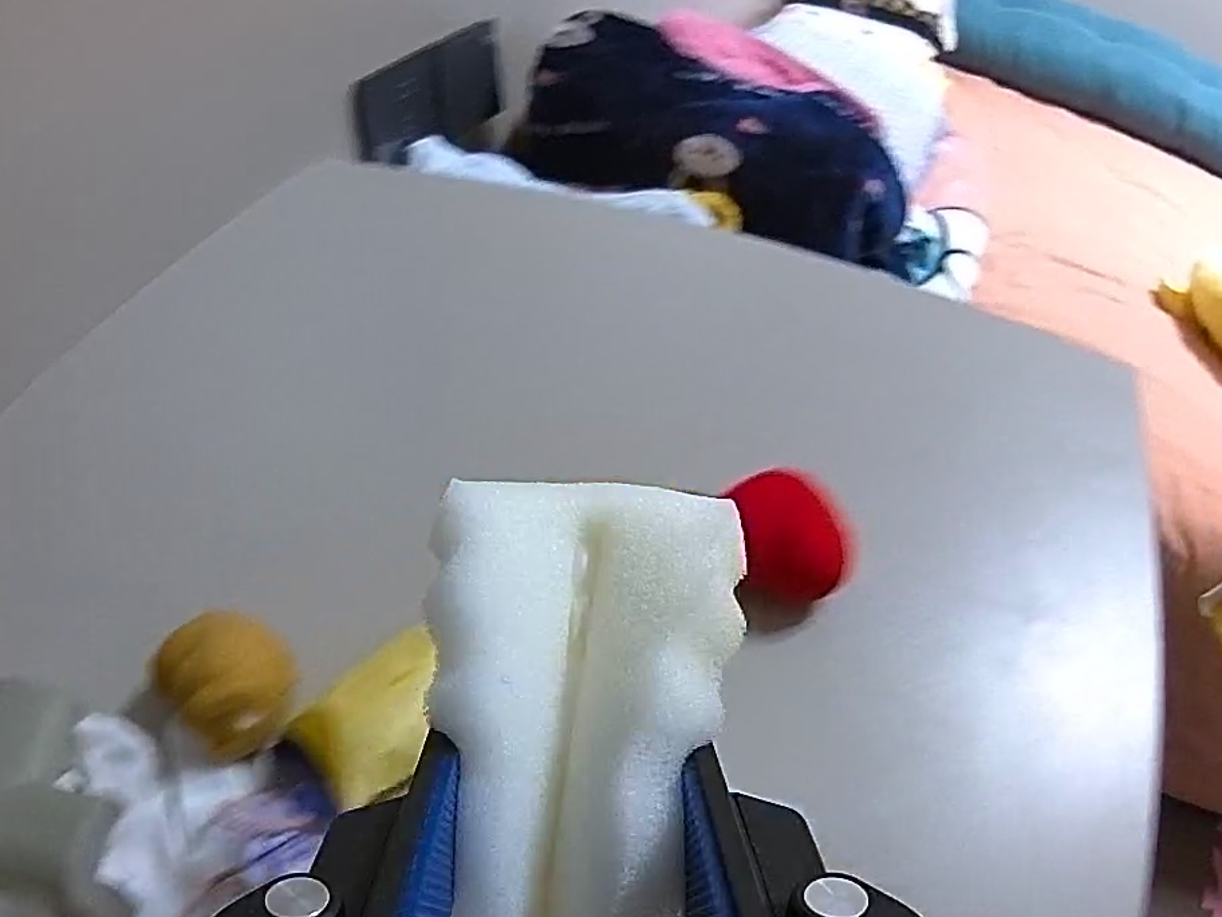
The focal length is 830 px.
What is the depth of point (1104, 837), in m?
0.205
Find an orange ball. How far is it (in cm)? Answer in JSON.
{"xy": [225, 681], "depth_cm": 21.0}
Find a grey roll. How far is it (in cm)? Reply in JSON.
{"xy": [32, 805], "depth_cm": 17.6}
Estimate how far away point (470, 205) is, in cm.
42.3
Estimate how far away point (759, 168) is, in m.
0.525
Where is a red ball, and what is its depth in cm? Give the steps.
Location: (788, 535)
Opposite edges: (779, 468), (807, 605)
Apparent size = sqrt((807 - 779)^2 + (605 - 468)^2) = 140 px
Physical size ≈ 4.4 cm
Depth = focal length * physical size / apparent size = 830 * 4.4 / 140 = 26.1 cm
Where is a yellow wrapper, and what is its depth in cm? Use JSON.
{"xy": [369, 717], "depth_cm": 20.8}
